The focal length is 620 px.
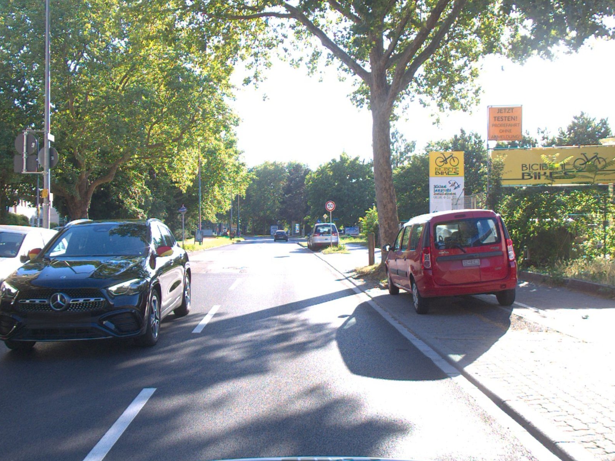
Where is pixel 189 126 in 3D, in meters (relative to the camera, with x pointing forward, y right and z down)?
(42.47, -8.10, -6.83)

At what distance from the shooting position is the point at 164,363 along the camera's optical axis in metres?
6.72

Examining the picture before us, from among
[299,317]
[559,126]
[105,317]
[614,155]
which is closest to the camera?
[105,317]

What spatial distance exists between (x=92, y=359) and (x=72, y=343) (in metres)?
0.96

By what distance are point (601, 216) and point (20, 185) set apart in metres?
36.5

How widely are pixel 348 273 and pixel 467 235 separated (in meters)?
8.57

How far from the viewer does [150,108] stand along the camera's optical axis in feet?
129

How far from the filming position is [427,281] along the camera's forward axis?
10.2 m

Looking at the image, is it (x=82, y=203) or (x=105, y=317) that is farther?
(x=82, y=203)

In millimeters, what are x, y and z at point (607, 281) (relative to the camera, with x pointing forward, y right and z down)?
(11866, 5699, 921)

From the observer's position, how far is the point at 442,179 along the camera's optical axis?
106 ft

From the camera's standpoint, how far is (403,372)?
20.9 ft

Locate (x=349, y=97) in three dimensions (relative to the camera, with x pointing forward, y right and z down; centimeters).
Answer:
(2322, 157, -476)

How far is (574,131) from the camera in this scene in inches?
2492

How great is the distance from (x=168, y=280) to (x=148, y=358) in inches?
71.7

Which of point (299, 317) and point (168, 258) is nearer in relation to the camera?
point (168, 258)

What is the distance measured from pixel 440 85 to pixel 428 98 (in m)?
3.28

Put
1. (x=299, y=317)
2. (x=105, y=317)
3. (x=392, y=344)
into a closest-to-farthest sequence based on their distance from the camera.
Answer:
(x=105, y=317) → (x=392, y=344) → (x=299, y=317)

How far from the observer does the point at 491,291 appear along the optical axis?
10764 millimetres

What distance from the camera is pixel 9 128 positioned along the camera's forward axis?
37345 millimetres

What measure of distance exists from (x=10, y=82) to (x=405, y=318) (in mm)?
35702

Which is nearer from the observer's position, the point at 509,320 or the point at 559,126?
the point at 509,320

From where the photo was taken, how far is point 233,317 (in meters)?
10.2
